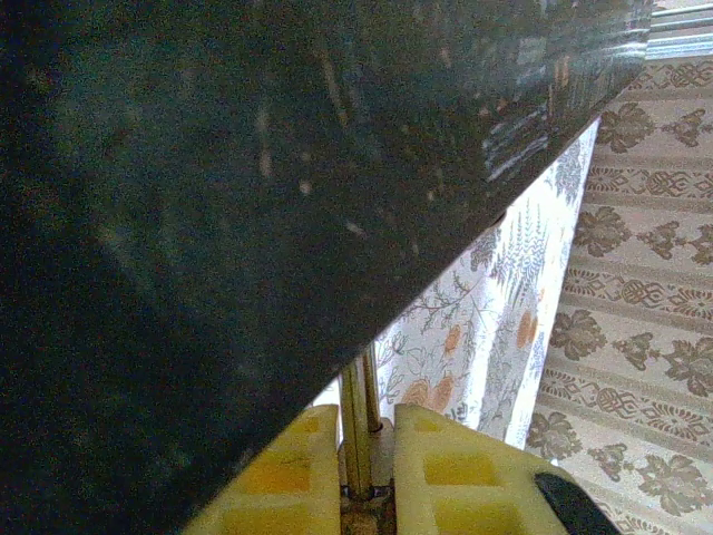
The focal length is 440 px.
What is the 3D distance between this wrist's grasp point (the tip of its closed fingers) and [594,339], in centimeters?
56.3

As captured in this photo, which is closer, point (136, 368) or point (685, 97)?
point (136, 368)

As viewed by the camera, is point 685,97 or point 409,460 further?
point 685,97

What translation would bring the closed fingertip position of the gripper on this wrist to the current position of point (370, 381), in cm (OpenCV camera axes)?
(0.0, -1.2, -1.0)

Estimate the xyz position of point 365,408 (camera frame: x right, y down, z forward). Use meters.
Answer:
(0.001, 0.027, 0.083)

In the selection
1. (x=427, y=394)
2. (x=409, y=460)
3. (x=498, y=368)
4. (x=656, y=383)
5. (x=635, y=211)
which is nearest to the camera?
(x=409, y=460)

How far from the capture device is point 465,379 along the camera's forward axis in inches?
12.69

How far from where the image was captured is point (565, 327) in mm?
586

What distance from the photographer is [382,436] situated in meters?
0.08

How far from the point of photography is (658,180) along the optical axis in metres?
0.55

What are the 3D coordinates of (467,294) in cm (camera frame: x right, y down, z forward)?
(7.3, 1.8, 29.5)

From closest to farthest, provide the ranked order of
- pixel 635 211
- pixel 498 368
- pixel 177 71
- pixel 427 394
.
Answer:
pixel 177 71 < pixel 427 394 < pixel 498 368 < pixel 635 211

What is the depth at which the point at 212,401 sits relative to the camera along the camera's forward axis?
0.04m

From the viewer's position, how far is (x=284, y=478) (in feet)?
0.23

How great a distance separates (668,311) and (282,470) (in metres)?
0.59

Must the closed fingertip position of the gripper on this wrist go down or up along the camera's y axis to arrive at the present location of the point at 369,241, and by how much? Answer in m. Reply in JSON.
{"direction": "up", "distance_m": 0.038}

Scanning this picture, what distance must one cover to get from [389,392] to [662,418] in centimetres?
45.8

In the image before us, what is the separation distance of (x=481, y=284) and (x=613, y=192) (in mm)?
378

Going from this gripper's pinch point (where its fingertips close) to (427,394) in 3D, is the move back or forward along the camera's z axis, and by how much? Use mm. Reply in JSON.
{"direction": "forward", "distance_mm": 179}

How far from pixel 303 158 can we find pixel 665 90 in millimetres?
684

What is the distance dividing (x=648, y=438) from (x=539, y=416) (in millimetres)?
126

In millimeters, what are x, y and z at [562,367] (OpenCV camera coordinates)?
(272, 133, 581)

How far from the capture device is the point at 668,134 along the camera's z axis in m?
0.55

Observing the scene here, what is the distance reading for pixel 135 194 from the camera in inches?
1.40

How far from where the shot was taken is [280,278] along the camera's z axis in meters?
0.05

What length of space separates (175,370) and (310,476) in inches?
1.43

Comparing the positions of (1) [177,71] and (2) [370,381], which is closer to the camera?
(1) [177,71]
